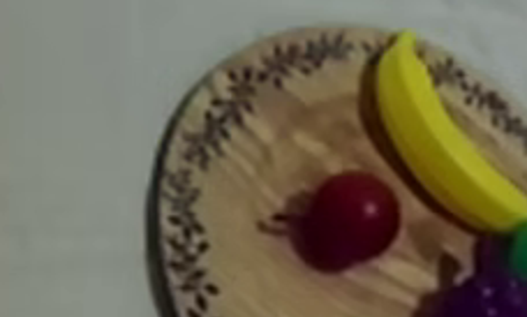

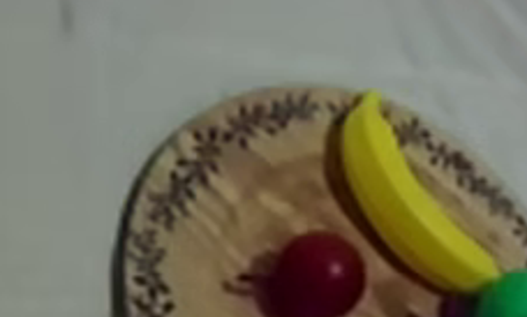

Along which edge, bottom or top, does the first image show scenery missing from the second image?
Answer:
bottom
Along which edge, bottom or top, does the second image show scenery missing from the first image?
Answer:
top
